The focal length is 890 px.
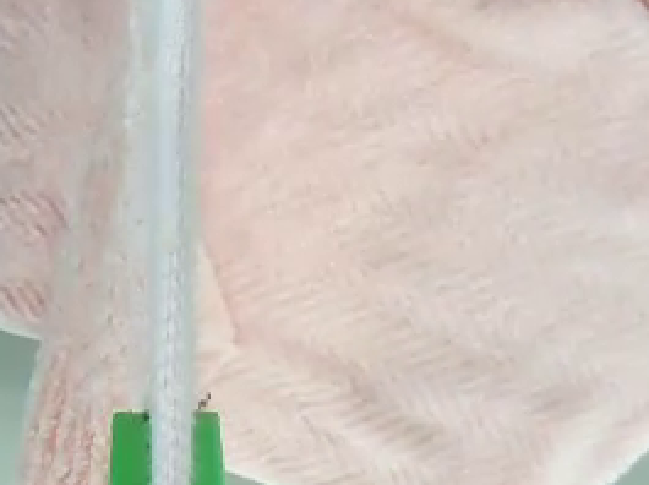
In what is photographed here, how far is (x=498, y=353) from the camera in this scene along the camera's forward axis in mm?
494

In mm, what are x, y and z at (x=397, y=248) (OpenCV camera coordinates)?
(40, 3, 479)

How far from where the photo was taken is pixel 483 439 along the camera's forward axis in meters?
0.506

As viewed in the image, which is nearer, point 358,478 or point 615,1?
point 615,1

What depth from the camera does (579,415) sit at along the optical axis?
494 millimetres

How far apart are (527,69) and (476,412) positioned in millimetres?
194

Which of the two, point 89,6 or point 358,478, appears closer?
point 89,6

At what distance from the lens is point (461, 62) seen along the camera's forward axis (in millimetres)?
451

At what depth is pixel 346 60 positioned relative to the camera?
1.483 feet

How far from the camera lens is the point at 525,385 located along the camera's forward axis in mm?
498

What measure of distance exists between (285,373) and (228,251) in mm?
78

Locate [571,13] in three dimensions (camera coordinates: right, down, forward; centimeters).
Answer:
(12.7, -11.3, 42.8)

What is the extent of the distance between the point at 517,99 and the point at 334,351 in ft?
0.560

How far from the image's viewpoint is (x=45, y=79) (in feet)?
1.436

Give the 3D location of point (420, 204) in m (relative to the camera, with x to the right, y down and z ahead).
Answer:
(0.051, -0.020, 0.472)

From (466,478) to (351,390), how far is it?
0.090m

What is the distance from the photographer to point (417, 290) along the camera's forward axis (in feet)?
1.591

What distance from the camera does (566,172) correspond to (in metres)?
0.464

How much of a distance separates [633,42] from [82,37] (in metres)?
0.281

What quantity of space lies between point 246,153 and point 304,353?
0.118 metres
